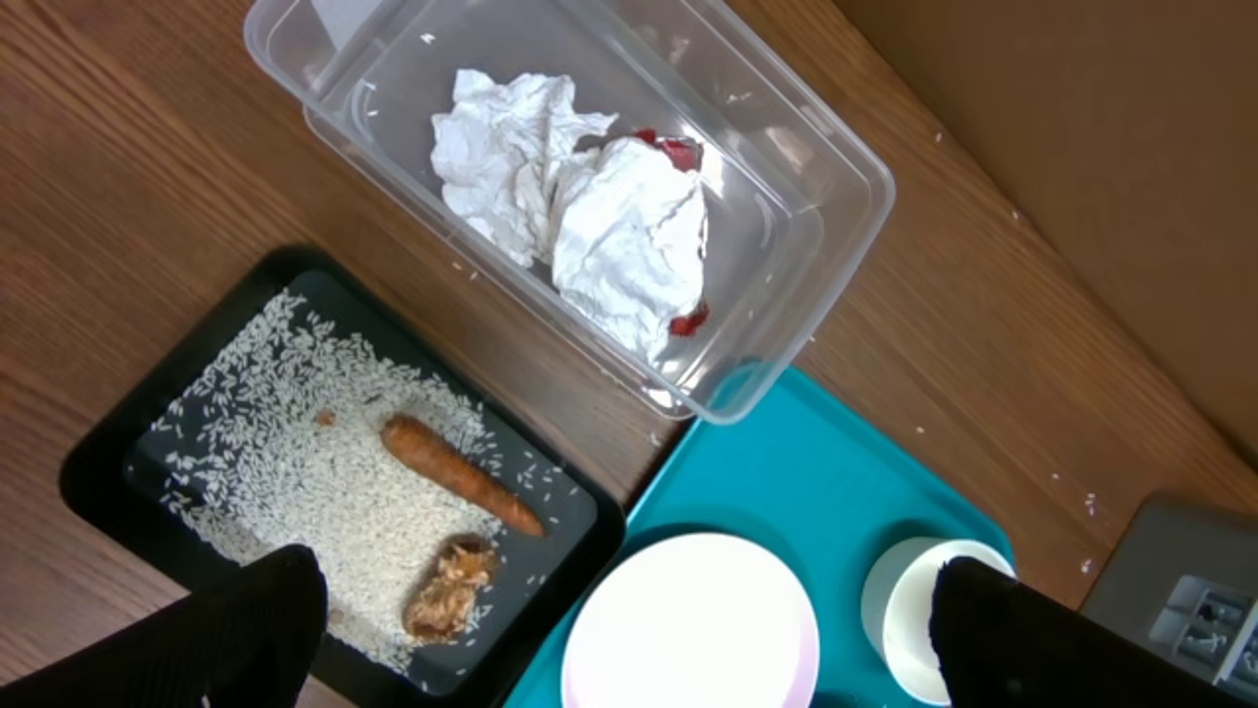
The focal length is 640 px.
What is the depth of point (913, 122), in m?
0.50
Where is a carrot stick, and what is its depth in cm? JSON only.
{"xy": [417, 445], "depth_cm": 38.5}
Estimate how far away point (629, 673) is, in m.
0.44
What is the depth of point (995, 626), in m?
0.08
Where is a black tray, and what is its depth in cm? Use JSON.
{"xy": [114, 472], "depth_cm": 36.4}
